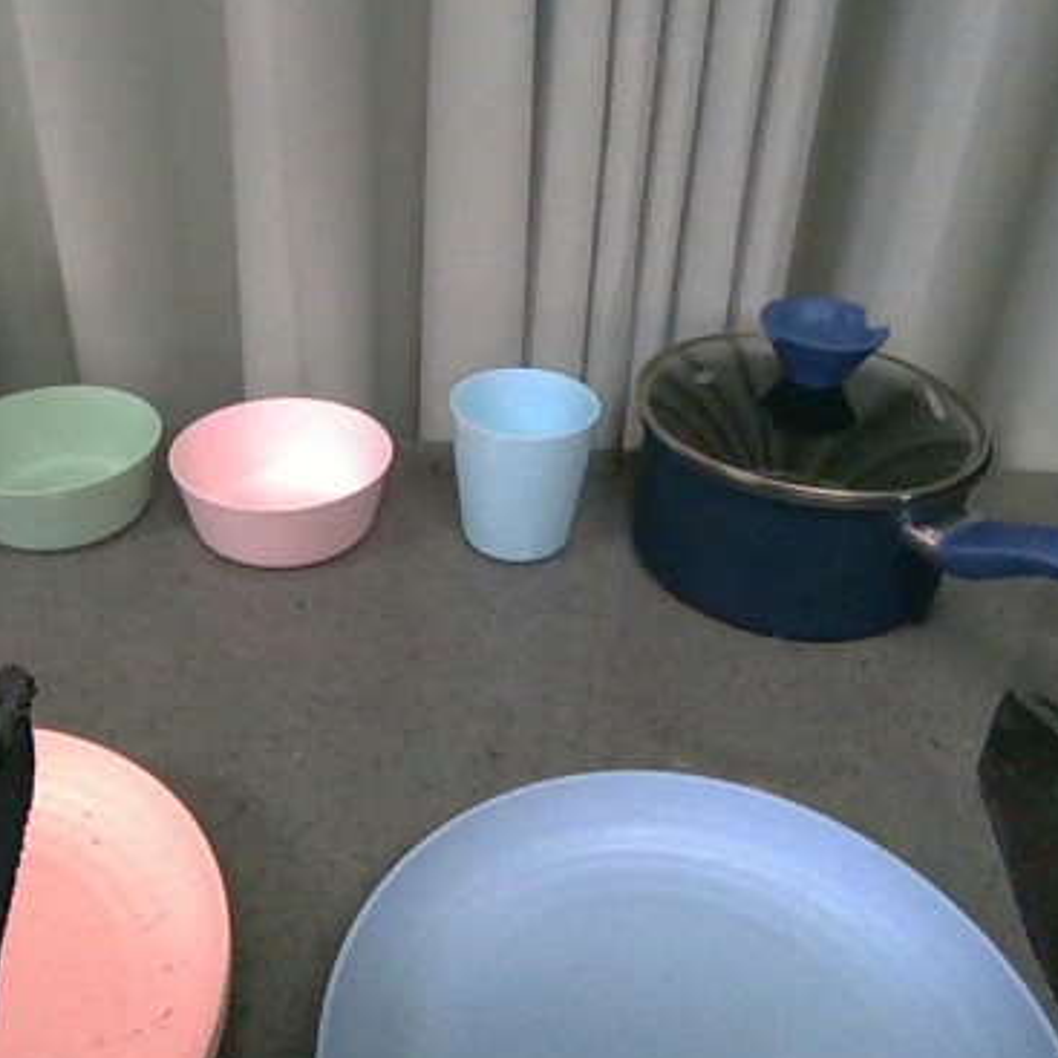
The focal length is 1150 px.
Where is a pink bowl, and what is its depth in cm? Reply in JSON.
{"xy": [281, 479], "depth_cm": 64.5}
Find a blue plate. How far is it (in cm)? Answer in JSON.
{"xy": [693, 975], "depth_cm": 38.3}
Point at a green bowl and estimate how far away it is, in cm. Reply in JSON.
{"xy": [50, 462], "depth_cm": 65.9}
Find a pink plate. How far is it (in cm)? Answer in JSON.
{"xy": [131, 918], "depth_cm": 38.8}
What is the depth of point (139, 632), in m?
0.55
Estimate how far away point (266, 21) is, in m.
0.57
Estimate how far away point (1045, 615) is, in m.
0.56
